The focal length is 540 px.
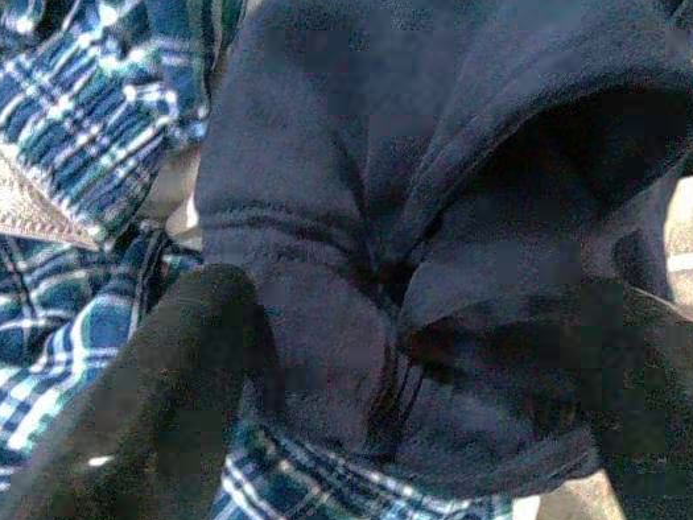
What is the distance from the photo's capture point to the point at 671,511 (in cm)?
6.6

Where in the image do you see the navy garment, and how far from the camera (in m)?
(449,185), 0.116 m

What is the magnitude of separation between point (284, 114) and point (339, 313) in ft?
0.180

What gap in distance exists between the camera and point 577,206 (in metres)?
0.119

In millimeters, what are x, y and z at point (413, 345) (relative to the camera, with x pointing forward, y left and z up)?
(112, -14, -18)

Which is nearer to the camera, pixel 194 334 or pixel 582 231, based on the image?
pixel 194 334

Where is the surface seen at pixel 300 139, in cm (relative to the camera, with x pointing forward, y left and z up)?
(13.6, 1.1, 3.0)

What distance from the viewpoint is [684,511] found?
0.064 metres

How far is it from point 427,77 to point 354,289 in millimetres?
53

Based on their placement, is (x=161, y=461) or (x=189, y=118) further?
(x=189, y=118)

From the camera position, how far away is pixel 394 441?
0.115 meters

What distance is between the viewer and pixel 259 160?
0.453ft

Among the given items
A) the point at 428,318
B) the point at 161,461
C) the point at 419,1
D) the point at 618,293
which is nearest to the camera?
the point at 161,461

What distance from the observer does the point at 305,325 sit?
113 millimetres

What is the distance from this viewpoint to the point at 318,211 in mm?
131

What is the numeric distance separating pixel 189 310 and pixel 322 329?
0.039 metres

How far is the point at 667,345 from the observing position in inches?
2.74

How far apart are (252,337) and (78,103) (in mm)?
105
